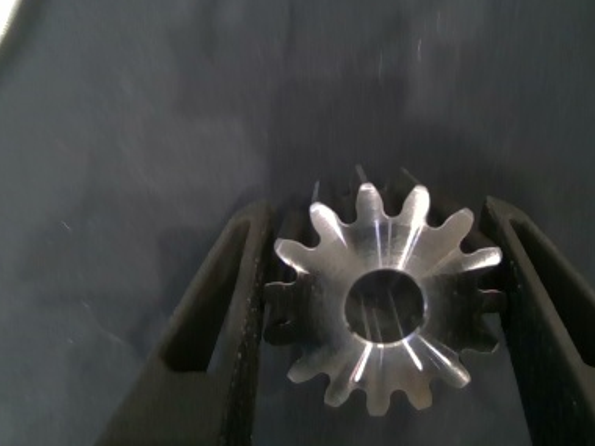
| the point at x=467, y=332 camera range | 108 millimeters |
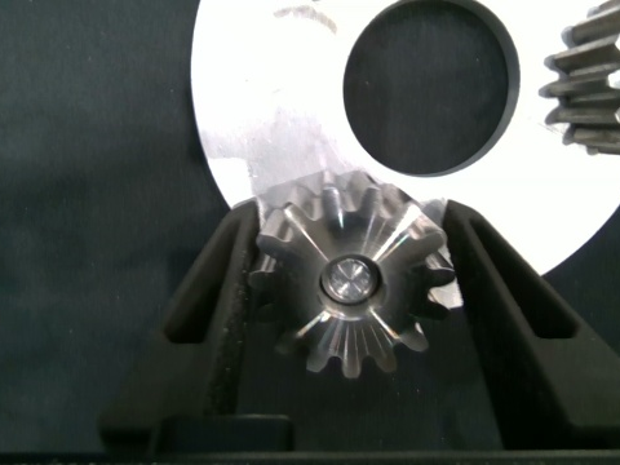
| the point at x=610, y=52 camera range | 94 millimeters |
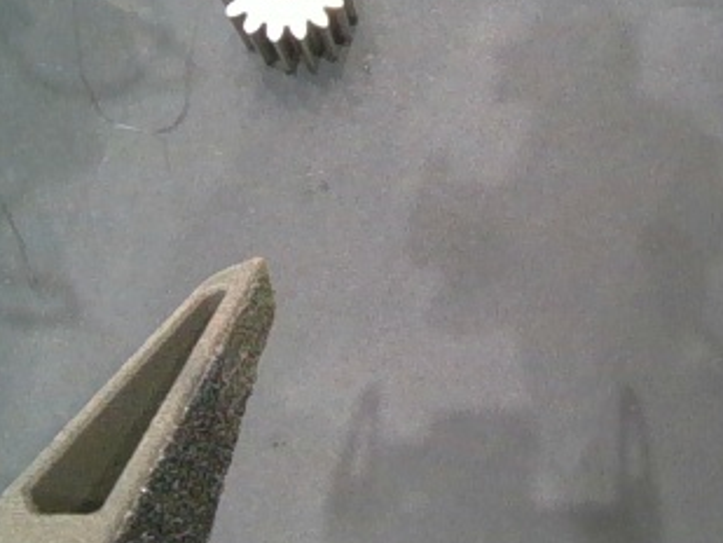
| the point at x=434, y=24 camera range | 327 millimeters |
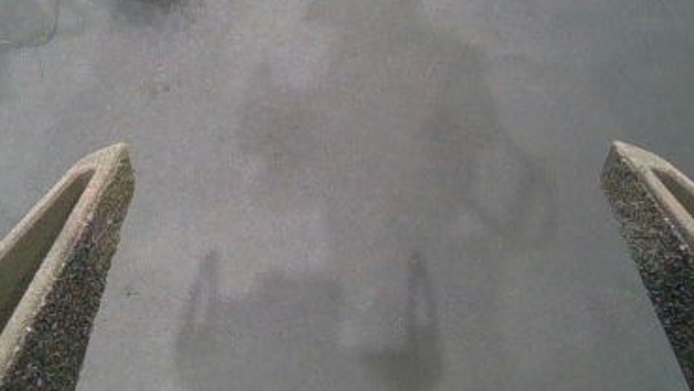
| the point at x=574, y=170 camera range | 327 millimeters |
